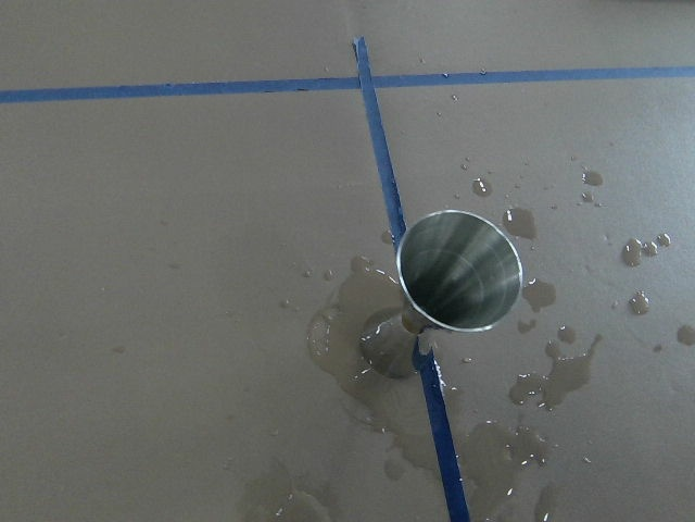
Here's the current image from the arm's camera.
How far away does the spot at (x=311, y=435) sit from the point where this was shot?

10.6 inches

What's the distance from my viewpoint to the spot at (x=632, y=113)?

15.0 inches

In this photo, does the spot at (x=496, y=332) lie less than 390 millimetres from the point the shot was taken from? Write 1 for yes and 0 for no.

1

